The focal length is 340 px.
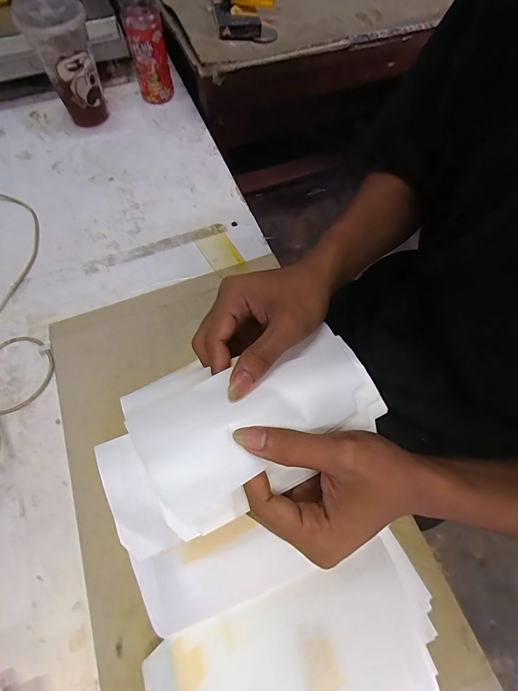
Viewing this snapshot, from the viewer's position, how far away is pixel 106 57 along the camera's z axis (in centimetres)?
56.0

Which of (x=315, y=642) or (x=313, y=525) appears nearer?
(x=313, y=525)

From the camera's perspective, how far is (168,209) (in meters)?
0.461

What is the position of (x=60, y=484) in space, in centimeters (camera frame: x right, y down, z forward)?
(-18.9, 13.0, 32.3)

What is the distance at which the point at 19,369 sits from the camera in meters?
0.365

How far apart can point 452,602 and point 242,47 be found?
0.700m

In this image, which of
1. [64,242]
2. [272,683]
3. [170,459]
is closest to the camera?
[170,459]

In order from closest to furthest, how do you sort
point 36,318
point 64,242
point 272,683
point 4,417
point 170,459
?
1. point 170,459
2. point 272,683
3. point 4,417
4. point 36,318
5. point 64,242

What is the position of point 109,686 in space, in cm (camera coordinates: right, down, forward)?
(-11.5, 25.9, 27.3)

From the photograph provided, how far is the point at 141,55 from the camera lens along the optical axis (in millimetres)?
491

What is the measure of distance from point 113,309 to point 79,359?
69 millimetres

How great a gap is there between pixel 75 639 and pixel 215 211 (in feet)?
1.528

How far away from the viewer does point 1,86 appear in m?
0.538

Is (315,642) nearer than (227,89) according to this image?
Yes

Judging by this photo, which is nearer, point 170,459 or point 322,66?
point 170,459

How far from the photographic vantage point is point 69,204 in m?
0.468

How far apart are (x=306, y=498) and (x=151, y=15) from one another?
0.662 metres

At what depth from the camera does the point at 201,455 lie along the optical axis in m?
0.208

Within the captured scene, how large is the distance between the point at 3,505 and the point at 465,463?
1.299 ft

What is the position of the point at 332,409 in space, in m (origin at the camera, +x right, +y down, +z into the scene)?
(0.053, 0.046, 0.256)

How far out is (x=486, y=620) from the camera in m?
0.908

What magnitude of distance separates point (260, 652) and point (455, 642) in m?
0.155

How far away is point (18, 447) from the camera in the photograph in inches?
13.21
